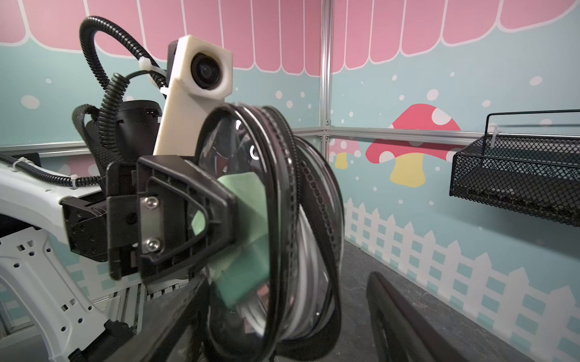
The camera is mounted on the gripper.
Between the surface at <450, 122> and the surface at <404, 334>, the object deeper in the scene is the surface at <450, 122>.
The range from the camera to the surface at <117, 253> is 0.113 meters.
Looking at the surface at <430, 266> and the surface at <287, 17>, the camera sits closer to the surface at <430, 266>.
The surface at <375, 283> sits 0.085 meters from the camera.
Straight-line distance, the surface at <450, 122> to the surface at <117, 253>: 0.691 meters.
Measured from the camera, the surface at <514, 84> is 0.425 meters away.
